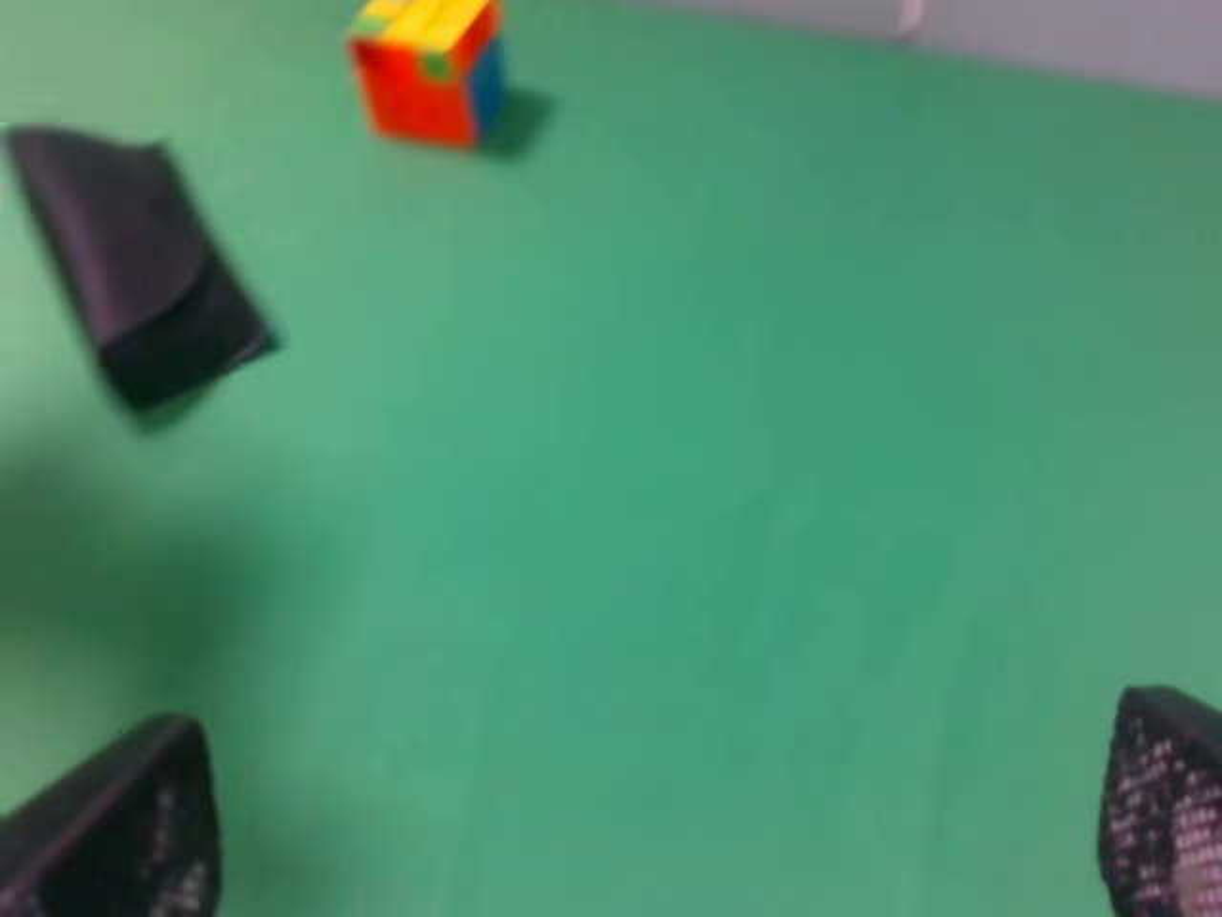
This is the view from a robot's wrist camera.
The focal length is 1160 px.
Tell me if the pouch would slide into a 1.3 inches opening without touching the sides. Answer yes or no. No.
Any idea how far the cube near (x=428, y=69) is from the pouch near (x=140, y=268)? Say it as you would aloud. Seven inches.
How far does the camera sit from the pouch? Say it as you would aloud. Twenty inches.
